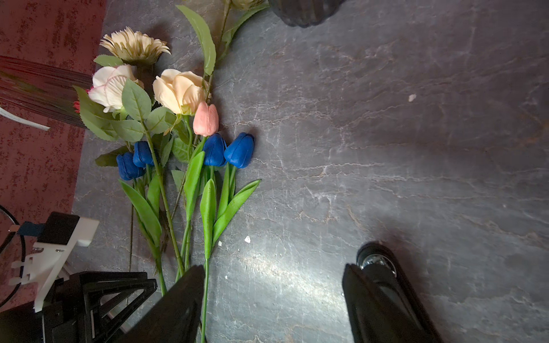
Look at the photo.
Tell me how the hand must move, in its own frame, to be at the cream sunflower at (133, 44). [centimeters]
left: 22.9 centimeters, then up: 11.6 centimeters, then forward: 30.2 centimeters
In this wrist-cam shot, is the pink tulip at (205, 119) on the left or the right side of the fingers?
left
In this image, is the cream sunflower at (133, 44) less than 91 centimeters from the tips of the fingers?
yes
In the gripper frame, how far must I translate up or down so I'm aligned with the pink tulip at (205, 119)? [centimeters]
up: 2.5 centimeters
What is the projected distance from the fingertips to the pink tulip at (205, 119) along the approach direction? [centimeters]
20.2 centimeters
